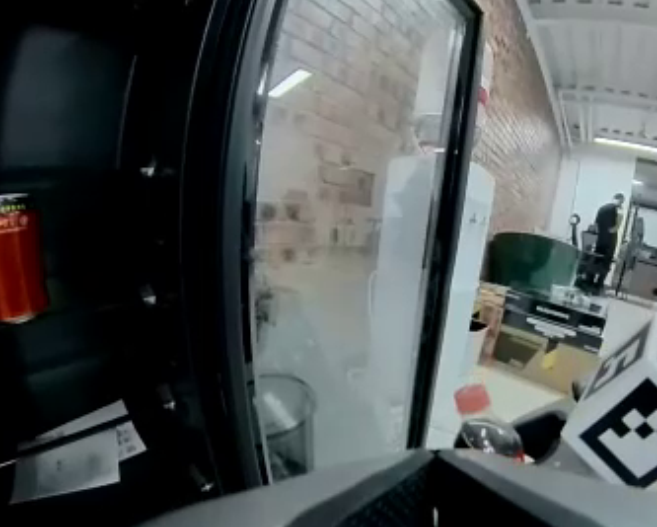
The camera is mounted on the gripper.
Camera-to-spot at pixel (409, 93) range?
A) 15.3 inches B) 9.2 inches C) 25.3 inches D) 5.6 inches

A

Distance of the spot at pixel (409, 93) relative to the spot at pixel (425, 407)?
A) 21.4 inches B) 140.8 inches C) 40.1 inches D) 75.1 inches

A

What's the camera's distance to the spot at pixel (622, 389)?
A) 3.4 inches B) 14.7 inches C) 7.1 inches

A

